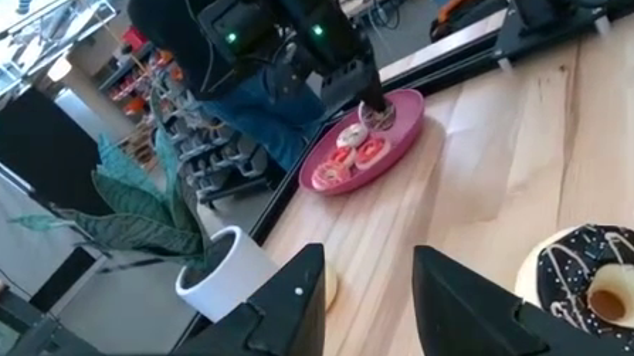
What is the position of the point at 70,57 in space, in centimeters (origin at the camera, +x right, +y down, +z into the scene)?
(-215.9, -105.3, 407.7)

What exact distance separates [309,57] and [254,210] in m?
2.955

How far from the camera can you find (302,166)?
667 millimetres

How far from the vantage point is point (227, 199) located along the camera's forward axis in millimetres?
3940

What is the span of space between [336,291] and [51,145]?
4.146m

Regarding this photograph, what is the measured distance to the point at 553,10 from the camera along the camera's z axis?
50.4 cm

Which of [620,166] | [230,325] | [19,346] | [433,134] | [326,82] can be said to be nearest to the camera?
[230,325]

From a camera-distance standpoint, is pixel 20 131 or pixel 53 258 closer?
pixel 20 131

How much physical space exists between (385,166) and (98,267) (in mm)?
5063

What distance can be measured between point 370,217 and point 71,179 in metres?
4.070

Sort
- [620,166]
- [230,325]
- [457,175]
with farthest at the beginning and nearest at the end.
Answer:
1. [457,175]
2. [620,166]
3. [230,325]

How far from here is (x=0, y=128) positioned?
3.749 meters

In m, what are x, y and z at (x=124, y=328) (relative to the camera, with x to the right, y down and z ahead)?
(-1.366, 1.066, 3.243)

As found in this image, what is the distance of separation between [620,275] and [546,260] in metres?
0.034

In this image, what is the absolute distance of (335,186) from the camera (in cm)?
56.4

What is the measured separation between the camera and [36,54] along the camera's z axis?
13.869 feet

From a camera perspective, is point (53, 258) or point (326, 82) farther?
point (53, 258)

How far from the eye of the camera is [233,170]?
3.788m

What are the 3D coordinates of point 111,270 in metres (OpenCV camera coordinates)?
(-2.039, 0.917, 4.564)

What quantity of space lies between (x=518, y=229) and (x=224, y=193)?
3.554 m

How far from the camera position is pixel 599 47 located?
1.517 feet

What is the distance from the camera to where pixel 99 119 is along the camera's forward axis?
4.083 meters
